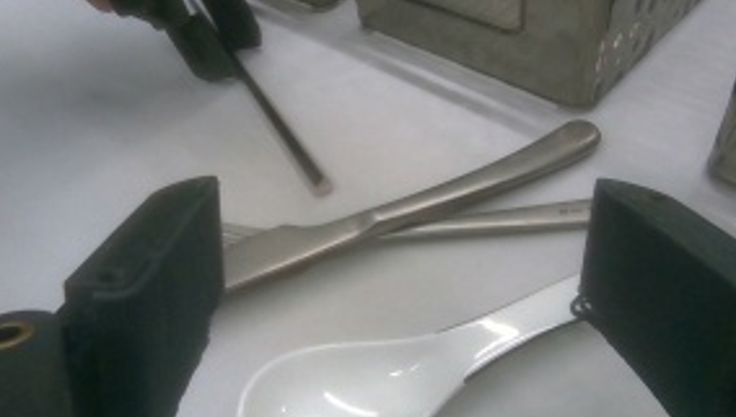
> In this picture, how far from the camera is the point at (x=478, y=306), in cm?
Roughly 20.3 centimeters.
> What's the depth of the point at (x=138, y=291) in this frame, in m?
Roughly 0.066 meters.
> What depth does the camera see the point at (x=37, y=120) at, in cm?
Roughly 32.2 centimeters.
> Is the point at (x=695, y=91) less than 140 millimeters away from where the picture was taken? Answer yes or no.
No.
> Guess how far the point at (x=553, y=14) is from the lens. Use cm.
Roughly 22.8 centimeters.
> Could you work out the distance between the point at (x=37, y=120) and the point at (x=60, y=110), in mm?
Roughly 14 millimeters.
